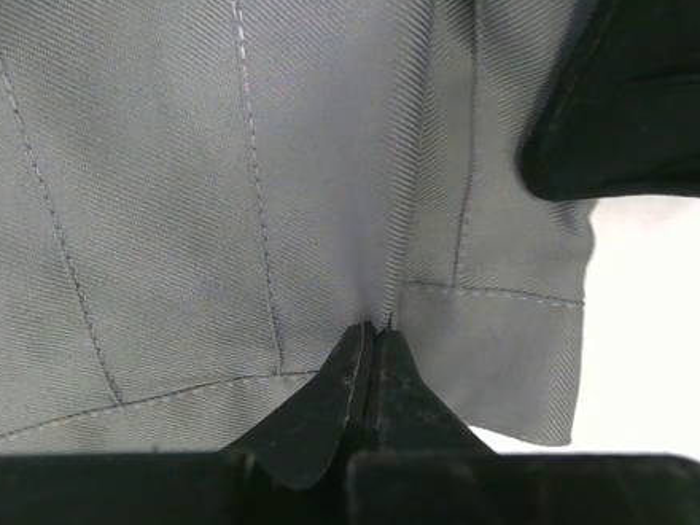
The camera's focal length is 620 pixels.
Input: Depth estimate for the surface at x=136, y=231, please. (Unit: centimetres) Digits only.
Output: 14.5
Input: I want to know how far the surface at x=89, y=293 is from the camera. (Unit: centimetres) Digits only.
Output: 15.1
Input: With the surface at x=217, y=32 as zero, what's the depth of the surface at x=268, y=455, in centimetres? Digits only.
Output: -5.0
